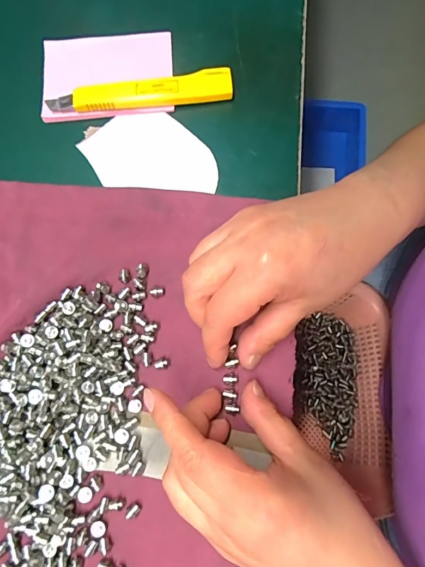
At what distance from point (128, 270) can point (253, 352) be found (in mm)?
98

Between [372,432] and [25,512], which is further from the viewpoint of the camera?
[372,432]

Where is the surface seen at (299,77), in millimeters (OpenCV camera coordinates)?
(64, -152, 288)

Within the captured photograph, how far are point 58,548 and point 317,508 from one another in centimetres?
15.4

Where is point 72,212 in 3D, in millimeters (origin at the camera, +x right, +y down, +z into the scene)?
(-96, -49, 270)

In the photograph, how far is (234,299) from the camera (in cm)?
20.4

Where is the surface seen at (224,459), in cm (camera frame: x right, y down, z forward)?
(0.6, 8.3, 18.5)

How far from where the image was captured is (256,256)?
19.7 centimetres

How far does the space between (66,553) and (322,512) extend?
0.494ft

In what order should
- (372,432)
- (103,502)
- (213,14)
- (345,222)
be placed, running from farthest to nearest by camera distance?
(372,432), (213,14), (103,502), (345,222)

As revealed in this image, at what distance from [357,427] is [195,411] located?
27.2 centimetres

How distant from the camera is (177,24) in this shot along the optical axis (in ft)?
0.98

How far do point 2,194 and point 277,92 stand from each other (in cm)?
20.9

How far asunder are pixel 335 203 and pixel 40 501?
23.9cm

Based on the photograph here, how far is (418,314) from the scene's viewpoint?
25.4cm

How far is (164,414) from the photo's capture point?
0.644ft

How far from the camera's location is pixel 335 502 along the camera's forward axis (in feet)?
0.63

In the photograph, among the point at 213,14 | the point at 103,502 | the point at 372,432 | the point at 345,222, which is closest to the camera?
the point at 345,222

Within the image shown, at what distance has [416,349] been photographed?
0.25m

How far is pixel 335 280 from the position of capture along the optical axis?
209 millimetres

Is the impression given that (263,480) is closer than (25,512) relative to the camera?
Yes

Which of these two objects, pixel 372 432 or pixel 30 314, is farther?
pixel 372 432

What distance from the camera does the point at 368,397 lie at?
1.363ft
